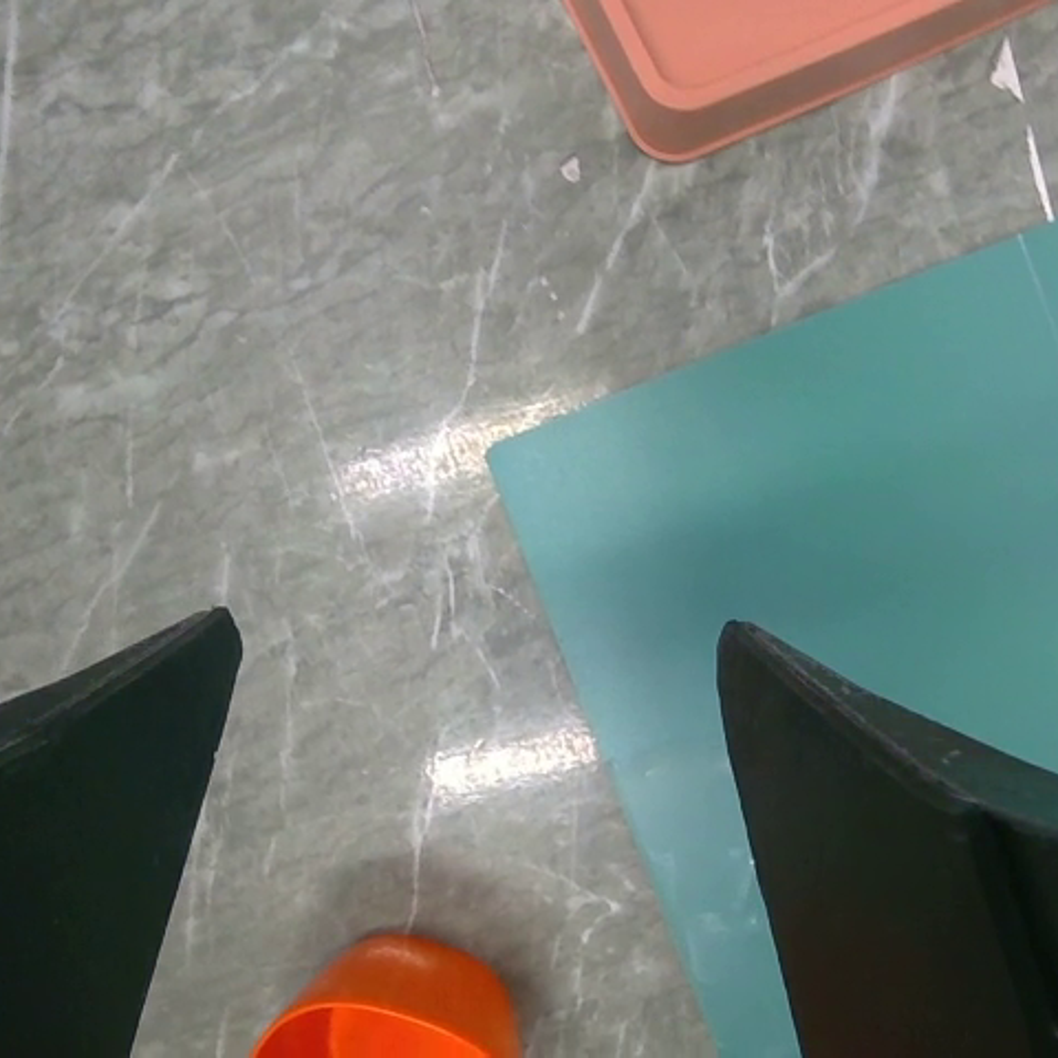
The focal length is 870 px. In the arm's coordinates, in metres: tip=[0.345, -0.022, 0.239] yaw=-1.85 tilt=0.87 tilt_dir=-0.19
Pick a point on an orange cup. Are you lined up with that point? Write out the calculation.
Orange cup: at (400, 992)
Going straight down, the gripper lands at: (549, 569)
Gap right in the image ≈ -0.052 m
Gap up in the image ≈ -0.162 m
Image right, in the arm's axes = (cos(yaw), sin(yaw)) = (cos(-1.85), sin(-1.85)) = (-0.276, -0.961)
Image up, in the arm's axes = (-sin(yaw), cos(yaw)) = (0.961, -0.276)
Move = gap right * image right + gap up * image up = -0.052 * (-0.276, -0.961) + (-0.162) * (0.961, -0.276) = (-0.141, 0.095) m
Target = tip + move = (0.345, -0.022) + (-0.141, 0.095) = (0.204, 0.073) m
Distance to move = sqrt((-0.141)^2 + 0.095^2) = 0.170 m
Lined up (within 0.02 m)? 0.170 >= 0.02, so no
